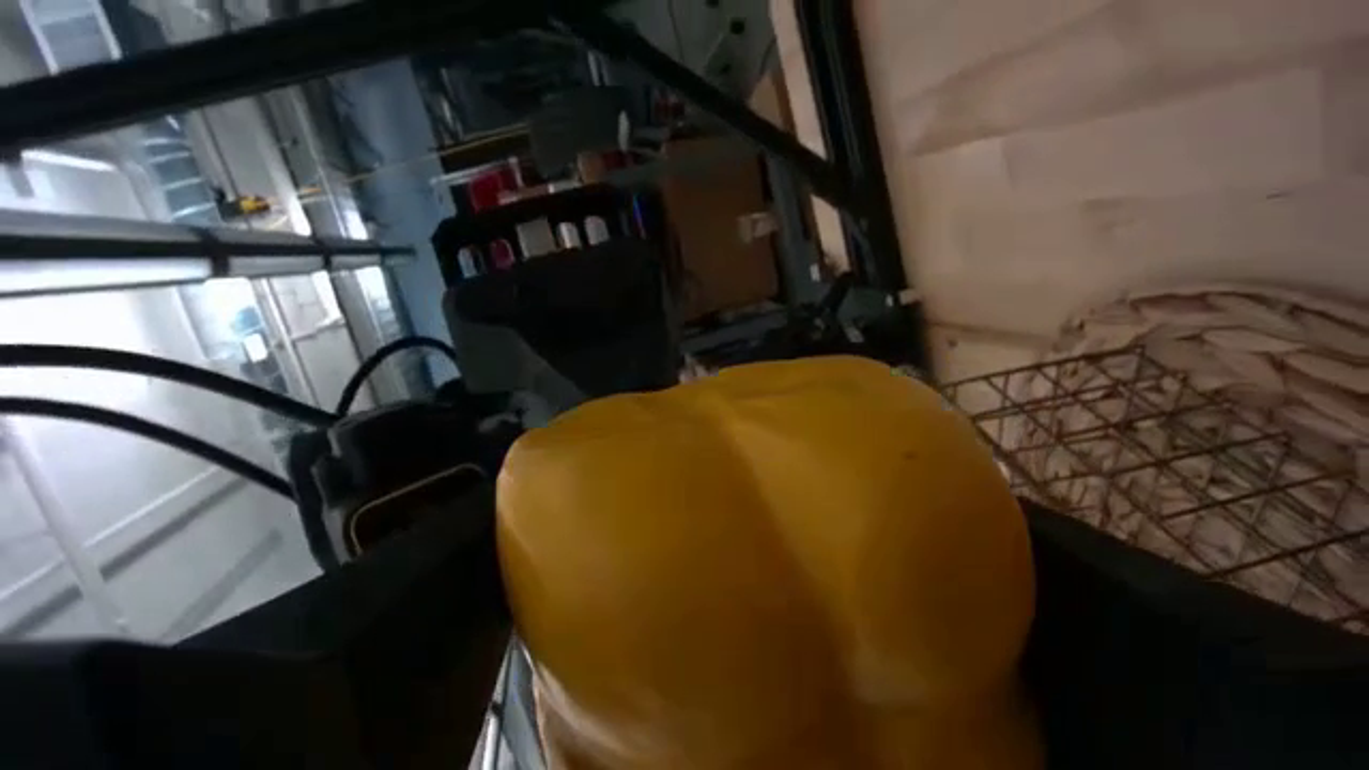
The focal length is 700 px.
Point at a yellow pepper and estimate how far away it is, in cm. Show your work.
Position in the image: (766, 548)
Endpoints: (501, 563), (1029, 563)
Size in the image = 1029 - 501 = 528 px
True size ≈ 5.9 cm
Distance = focal length · true size / size in the image = 700 · 5.9 / 528 = 7.8 cm
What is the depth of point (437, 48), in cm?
50.1
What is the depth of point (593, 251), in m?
0.186
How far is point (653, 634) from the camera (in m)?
0.071
